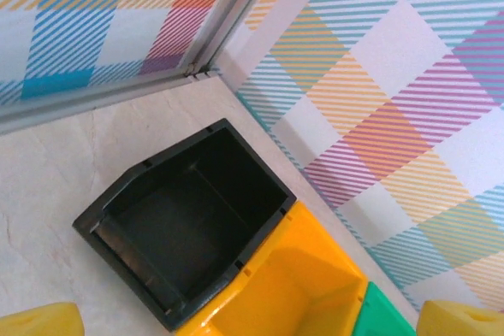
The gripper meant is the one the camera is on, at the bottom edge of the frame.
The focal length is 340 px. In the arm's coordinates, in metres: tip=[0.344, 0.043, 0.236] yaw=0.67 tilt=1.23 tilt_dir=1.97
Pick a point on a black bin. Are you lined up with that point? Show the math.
Black bin: pixel (192, 217)
Going straight down, the gripper lands: below the image
Gap right in the image ≈ 0.079 m
Gap up in the image ≈ 0.184 m
Image right, in the arm's axes = (cos(yaw), sin(yaw)) = (cos(0.67), sin(0.67)) = (0.784, 0.621)
Image up, in the arm's axes = (-sin(yaw), cos(yaw)) = (-0.621, 0.784)
Move = gap right · image right + gap up · image up = 0.079 · (0.784, 0.621) + 0.184 · (-0.621, 0.784) = (-0.052, 0.193) m
Goal = tip + move = (0.344, 0.043) + (-0.052, 0.193) = (0.292, 0.236) m
Distance to move = √((-0.052)² + 0.193²) = 0.200 m
Lined up (within 0.02 m)? 0.200 ≥ 0.02, so no
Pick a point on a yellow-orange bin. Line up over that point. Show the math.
Yellow-orange bin: pixel (294, 320)
Going straight down, the gripper lands: below the image
Gap right in the image ≈ 0.220 m
Gap up in the image ≈ 0.097 m
Image right, in the arm's axes = (cos(yaw), sin(yaw)) = (cos(0.67), sin(0.67)) = (0.784, 0.621)
Image up, in the arm's axes = (-sin(yaw), cos(yaw)) = (-0.621, 0.784)
Move = gap right · image right + gap up · image up = 0.220 · (0.784, 0.621) + 0.097 · (-0.621, 0.784) = (0.112, 0.213) m
Goal = tip + move = (0.344, 0.043) + (0.112, 0.213) = (0.456, 0.256) m
Distance to move = √(0.112² + 0.213²) = 0.241 m
Lined up already (within 0.02 m)? 0.241 ≥ 0.02, so no
